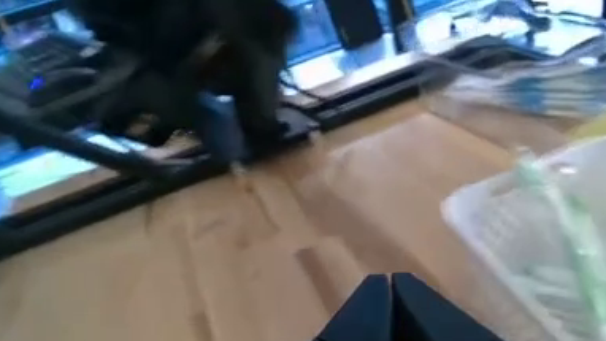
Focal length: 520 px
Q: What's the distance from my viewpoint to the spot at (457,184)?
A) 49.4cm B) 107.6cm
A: A) 49.4cm
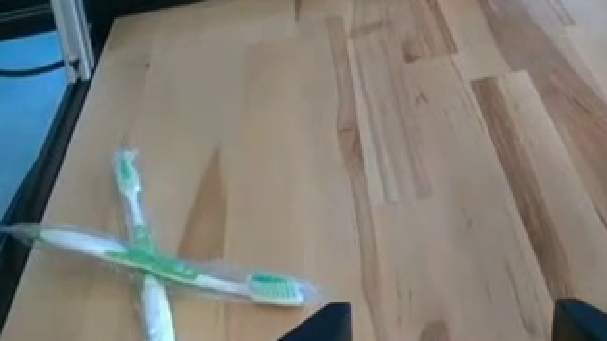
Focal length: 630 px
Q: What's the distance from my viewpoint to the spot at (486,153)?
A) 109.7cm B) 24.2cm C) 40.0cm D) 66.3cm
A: C) 40.0cm
